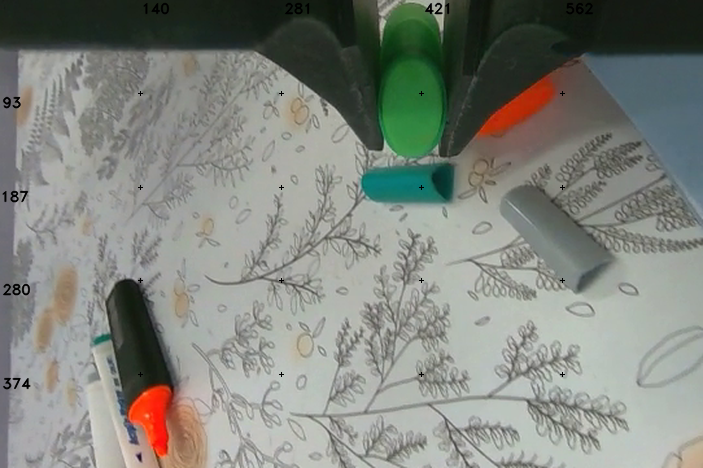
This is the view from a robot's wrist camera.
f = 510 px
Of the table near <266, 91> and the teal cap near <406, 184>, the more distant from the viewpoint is the table.
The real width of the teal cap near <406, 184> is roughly 0.5 inches.
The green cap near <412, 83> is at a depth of 4.3 inches.
